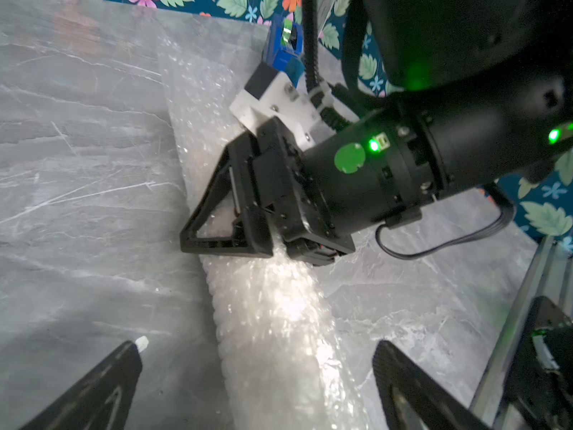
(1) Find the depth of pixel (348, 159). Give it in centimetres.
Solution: 12.8 cm
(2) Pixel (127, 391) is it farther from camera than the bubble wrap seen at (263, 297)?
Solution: nope
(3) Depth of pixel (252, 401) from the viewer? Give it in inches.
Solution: 4.7 in
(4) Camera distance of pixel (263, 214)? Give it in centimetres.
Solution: 13.1 cm
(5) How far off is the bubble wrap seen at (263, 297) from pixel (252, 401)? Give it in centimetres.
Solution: 4.7 cm
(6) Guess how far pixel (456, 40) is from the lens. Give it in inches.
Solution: 3.6 in
